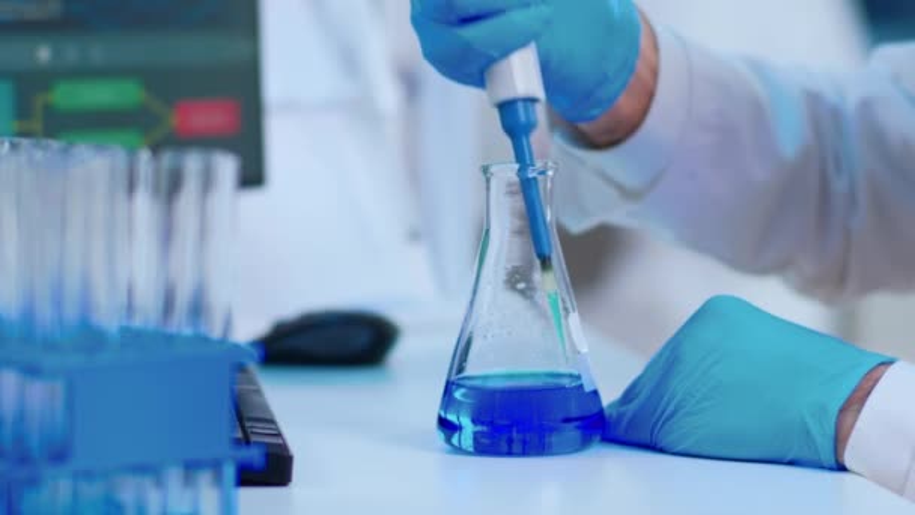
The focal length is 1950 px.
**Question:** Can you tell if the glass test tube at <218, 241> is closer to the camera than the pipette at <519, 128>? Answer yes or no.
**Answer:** yes

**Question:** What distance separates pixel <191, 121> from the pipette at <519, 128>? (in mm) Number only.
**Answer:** 497

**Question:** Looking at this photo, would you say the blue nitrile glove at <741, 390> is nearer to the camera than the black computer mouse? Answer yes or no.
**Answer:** yes

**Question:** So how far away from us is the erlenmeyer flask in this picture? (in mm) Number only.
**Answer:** 926

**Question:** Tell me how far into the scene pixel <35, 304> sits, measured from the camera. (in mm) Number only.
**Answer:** 731

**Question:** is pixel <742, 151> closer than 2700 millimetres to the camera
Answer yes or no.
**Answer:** yes

